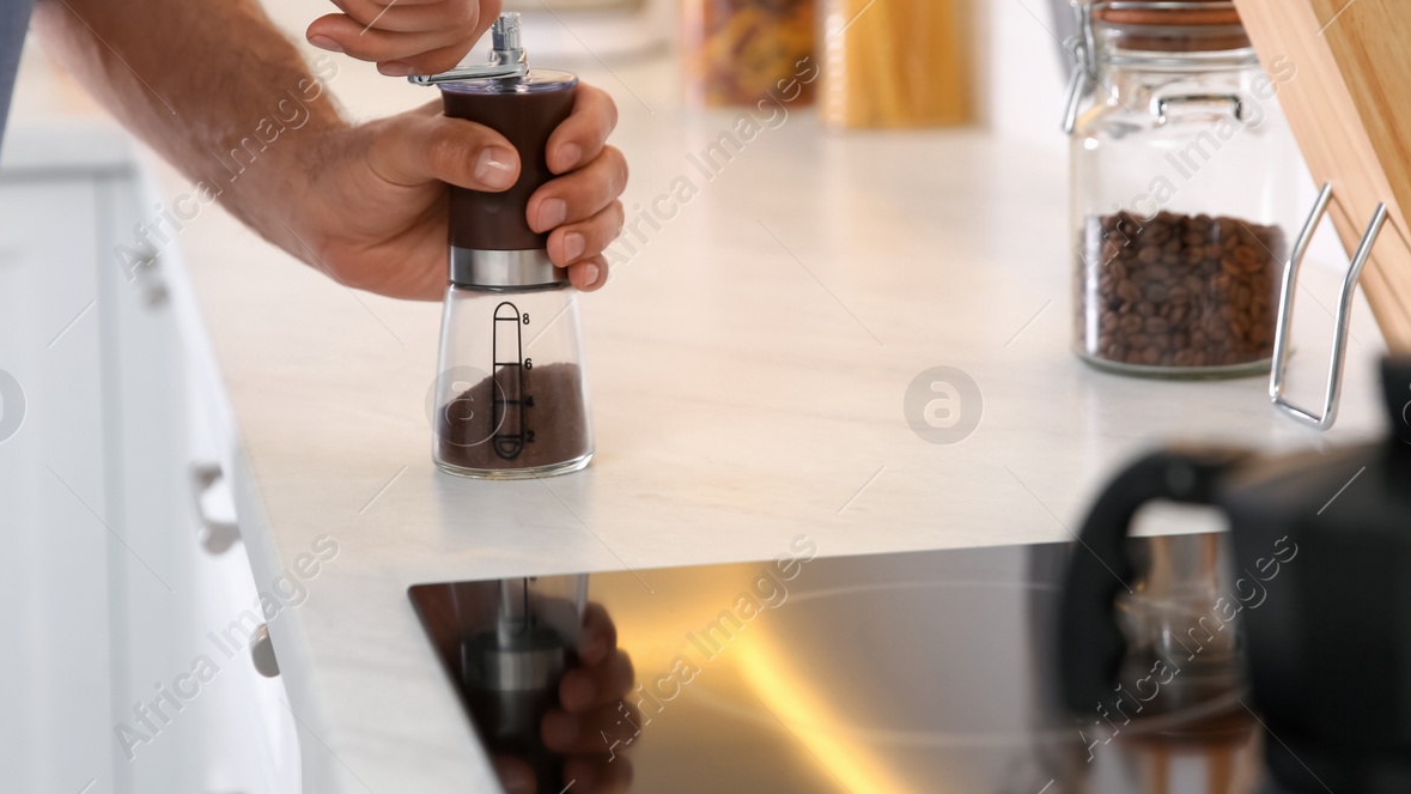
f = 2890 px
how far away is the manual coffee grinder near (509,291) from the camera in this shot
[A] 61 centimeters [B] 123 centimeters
B
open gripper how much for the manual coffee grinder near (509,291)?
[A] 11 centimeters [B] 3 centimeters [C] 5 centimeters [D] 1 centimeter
C
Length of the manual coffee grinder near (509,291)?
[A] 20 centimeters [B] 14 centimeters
A
